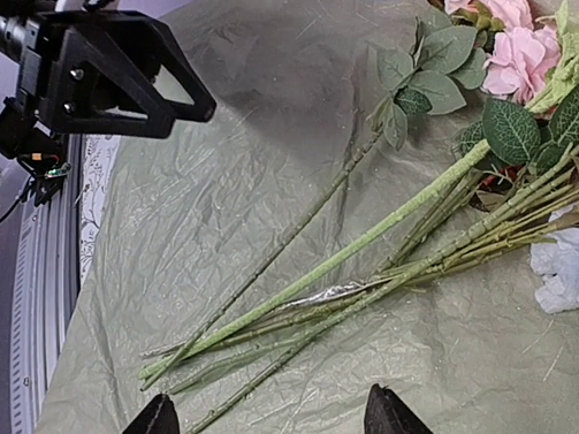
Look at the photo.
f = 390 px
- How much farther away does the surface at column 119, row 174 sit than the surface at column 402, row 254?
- Roughly 15.4 cm.
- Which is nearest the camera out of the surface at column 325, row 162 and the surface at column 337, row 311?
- The surface at column 337, row 311.
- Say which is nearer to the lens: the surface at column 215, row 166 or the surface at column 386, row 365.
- The surface at column 386, row 365.
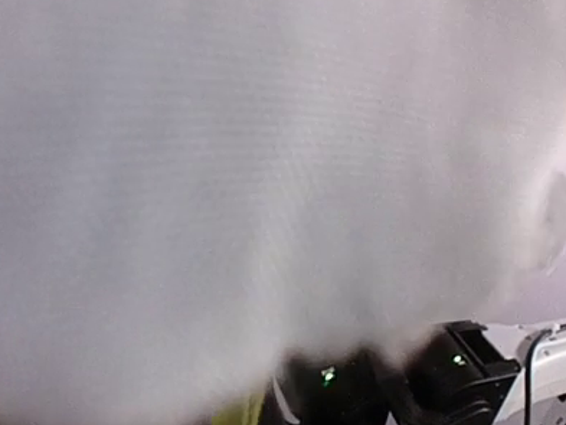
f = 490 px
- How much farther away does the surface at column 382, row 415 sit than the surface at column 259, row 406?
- Roughly 21.0 cm.
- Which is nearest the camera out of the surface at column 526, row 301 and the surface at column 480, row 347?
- The surface at column 480, row 347.
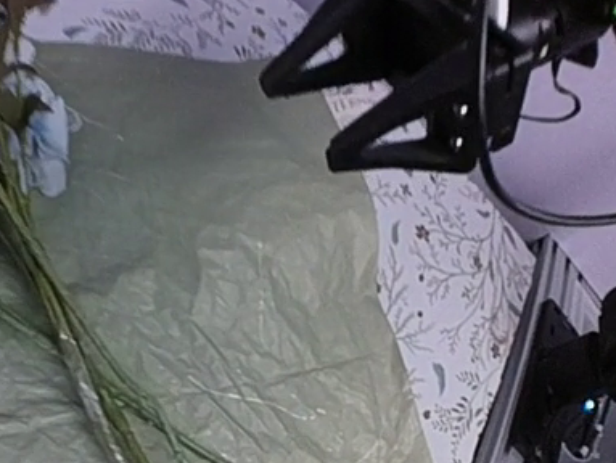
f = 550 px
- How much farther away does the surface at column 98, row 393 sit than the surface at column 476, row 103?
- Roughly 4.0 cm.
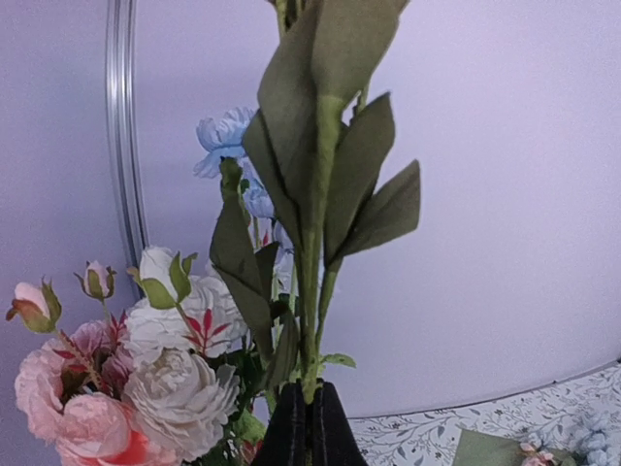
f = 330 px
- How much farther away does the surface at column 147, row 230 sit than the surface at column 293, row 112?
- Roughly 37.7 cm.
